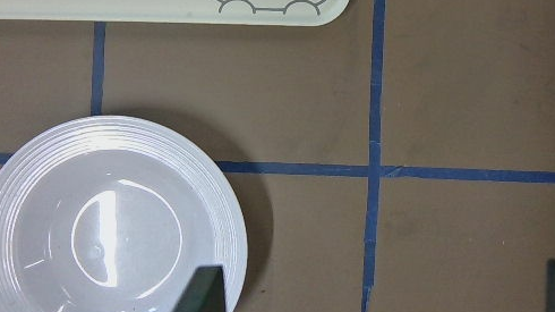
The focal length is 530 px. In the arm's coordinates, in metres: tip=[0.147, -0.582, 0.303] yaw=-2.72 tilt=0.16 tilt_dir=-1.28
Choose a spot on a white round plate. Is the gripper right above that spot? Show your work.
White round plate: at (100, 219)
Going straight down, the gripper lands at: (351, 166)
Error right in the picture ≈ -0.221 m
Error up in the picture ≈ -0.040 m
Picture right, in the arm's axes = (cos(yaw), sin(yaw)) = (cos(-2.72), sin(-2.72)) = (-0.912, -0.409)
Picture up, in the arm's axes = (-sin(yaw), cos(yaw)) = (0.409, -0.912)
Move = error right × picture right + error up × picture up = -0.221 × (-0.912, -0.409) + (-0.040) × (0.409, -0.912) = (0.185, 0.127) m
New position = tip + move = (0.147, -0.582) + (0.185, 0.127) = (0.332, -0.455) m
Length of the move = √(0.185² + 0.127²) = 0.224 m
Lined up (within 0.02 m)? 0.224 ≥ 0.02, so no
